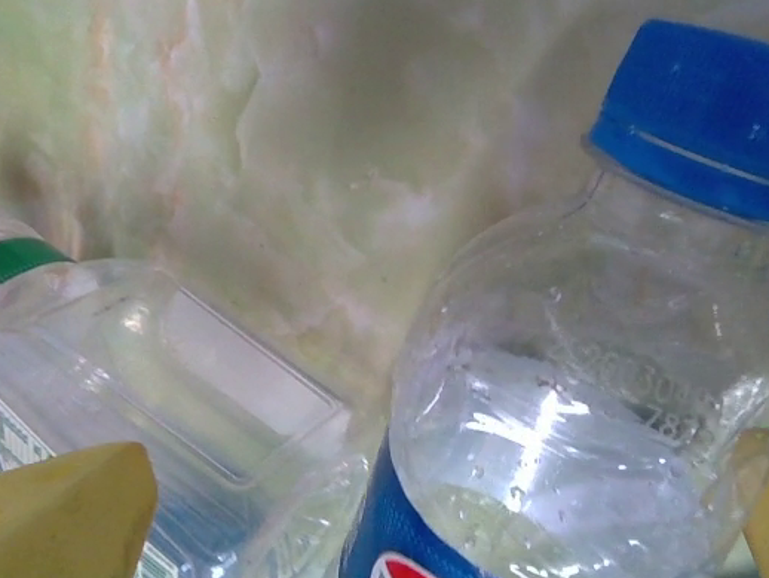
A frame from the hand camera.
### Give me the in-plane correction for aiming the gripper at the blue-capped Pepsi bottle at x=604, y=387.
2.4cm to the right and 1.7cm up, roughly.

### Give me the range from the camera to the blue-capped Pepsi bottle at x=604, y=387.
The camera is 8.5cm from the blue-capped Pepsi bottle at x=604, y=387.

